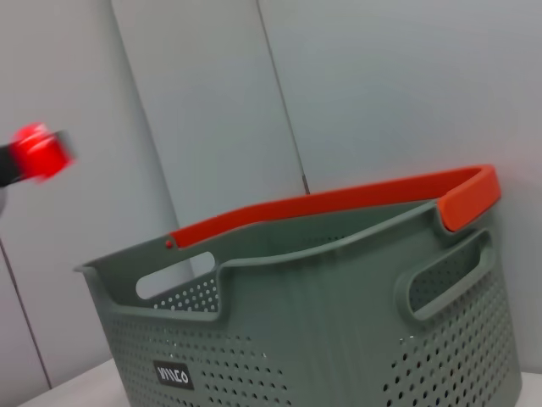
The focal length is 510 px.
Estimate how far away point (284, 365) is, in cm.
31.0
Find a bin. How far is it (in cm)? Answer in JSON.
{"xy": [339, 339], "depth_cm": 29.0}
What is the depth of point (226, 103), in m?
0.68
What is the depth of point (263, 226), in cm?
65.6
